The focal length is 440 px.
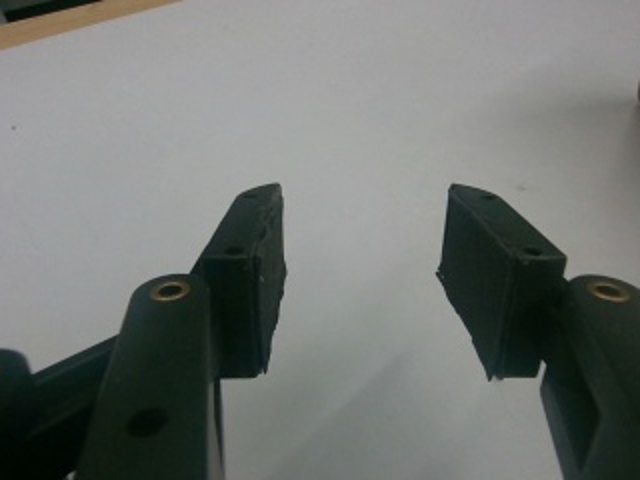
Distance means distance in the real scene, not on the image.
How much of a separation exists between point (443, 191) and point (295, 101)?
0.107m

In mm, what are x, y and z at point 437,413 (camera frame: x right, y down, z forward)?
(37, 54, 134)

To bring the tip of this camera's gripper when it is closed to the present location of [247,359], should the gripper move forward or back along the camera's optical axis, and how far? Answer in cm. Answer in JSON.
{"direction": "back", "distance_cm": 2.4}

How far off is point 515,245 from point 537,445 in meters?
0.082

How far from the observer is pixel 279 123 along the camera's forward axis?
0.240 metres

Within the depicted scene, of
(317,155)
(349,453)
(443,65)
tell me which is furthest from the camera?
(443,65)

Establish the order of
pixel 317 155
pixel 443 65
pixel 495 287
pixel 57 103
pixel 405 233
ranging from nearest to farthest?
1. pixel 495 287
2. pixel 405 233
3. pixel 317 155
4. pixel 57 103
5. pixel 443 65

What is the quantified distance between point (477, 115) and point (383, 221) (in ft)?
0.356

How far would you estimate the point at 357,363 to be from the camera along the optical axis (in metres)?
0.145

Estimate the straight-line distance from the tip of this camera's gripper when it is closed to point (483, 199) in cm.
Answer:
3.0

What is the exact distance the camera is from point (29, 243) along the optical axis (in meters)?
0.180

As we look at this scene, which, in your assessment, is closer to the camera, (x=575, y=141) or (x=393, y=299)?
(x=393, y=299)

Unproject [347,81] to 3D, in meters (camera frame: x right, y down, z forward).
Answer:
(0.017, -0.100, 0.272)

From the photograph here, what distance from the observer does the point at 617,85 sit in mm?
278

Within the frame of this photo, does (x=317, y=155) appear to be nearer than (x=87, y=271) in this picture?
No

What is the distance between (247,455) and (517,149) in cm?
19.7

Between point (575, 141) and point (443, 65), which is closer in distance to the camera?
point (575, 141)

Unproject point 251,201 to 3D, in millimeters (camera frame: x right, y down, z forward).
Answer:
(-16, -9, 101)

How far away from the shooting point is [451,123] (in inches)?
9.59

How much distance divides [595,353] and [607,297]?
0.050 feet

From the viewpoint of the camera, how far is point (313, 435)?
0.130 metres

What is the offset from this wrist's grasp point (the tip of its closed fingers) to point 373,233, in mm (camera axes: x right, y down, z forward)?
(13, 2, 78)

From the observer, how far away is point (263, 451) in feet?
0.415

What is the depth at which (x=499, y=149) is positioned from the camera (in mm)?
228

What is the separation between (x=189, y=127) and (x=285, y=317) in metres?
0.132

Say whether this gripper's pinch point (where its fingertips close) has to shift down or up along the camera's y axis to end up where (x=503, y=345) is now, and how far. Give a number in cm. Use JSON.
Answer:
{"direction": "down", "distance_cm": 2.5}

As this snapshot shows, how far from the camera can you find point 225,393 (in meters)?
0.138
